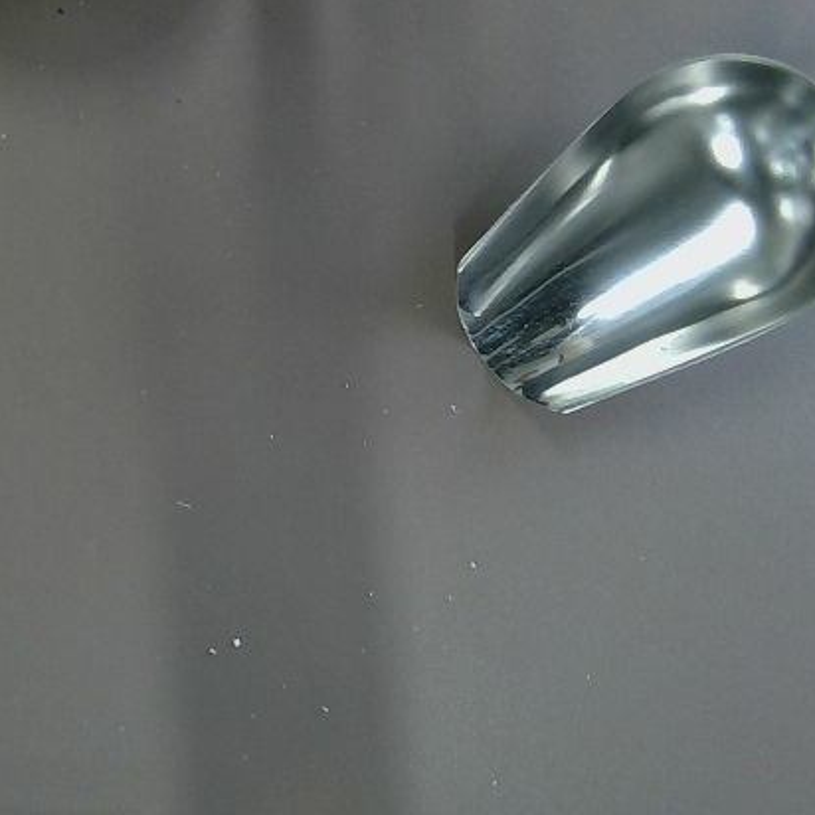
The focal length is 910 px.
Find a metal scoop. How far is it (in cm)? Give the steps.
Location: (667, 234)
Opposite edges: (670, 69), (785, 324)
Span in pixels = √((785 − 670)² + (324 − 69)²) = 280 px
Actual span ≈ 10.0 cm
Depth = focal length × actual span ÷ span in pixels = 910 × 10.0 ÷ 280 = 32.5 cm
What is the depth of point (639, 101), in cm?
32.6
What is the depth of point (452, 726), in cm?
36.5
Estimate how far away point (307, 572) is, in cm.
37.3
